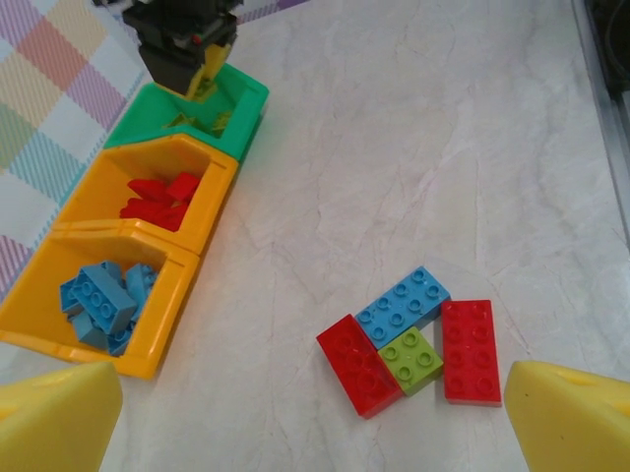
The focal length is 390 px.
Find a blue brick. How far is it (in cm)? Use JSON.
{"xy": [409, 304], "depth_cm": 27.3}
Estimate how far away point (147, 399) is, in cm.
34.6
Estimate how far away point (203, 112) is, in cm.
53.7
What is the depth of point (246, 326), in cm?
34.4
